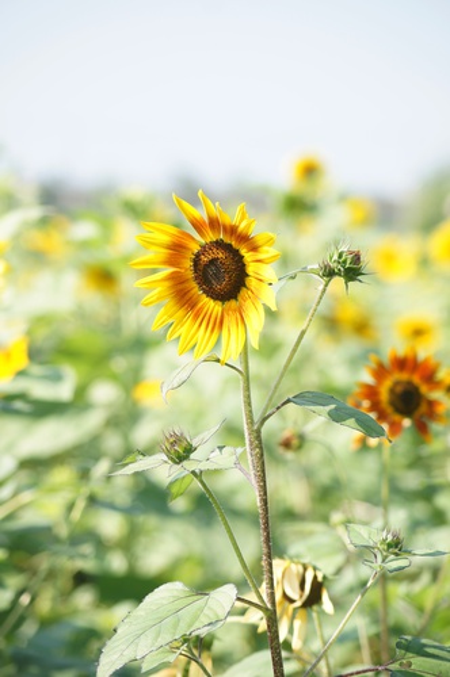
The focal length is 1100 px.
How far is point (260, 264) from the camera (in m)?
0.823
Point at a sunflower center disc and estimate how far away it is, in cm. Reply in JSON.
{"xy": [218, 271], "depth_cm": 84.8}
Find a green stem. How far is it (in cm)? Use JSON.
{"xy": [385, 578], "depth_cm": 105.0}
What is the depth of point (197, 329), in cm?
84.8
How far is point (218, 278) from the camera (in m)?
0.847
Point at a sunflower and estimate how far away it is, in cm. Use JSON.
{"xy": [209, 278], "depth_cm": 85.0}
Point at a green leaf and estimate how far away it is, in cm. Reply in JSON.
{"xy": [338, 412], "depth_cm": 76.6}
